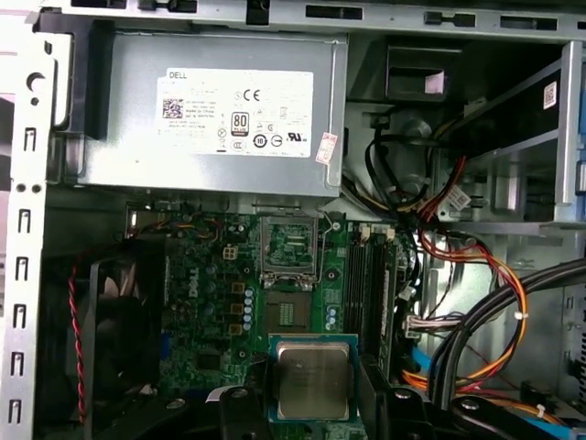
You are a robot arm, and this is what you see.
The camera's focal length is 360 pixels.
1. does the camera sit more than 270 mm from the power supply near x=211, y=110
nope
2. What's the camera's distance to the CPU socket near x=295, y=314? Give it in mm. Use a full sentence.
Looking through the camera, the CPU socket near x=295, y=314 is about 319 mm away.
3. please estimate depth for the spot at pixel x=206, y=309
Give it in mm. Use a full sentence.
The camera sees the spot at pixel x=206, y=309 at a depth of 316 mm.
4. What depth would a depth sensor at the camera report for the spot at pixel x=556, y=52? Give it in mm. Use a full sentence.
The spot at pixel x=556, y=52 sits 182 mm from the camera.
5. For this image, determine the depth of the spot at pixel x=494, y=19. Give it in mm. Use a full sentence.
Seen from the camera, the spot at pixel x=494, y=19 lies at a depth of 169 mm.
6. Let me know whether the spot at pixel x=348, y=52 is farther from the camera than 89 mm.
yep
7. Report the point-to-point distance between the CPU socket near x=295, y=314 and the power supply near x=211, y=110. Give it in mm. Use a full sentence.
Measured point to point, the CPU socket near x=295, y=314 and the power supply near x=211, y=110 are 200 mm apart.
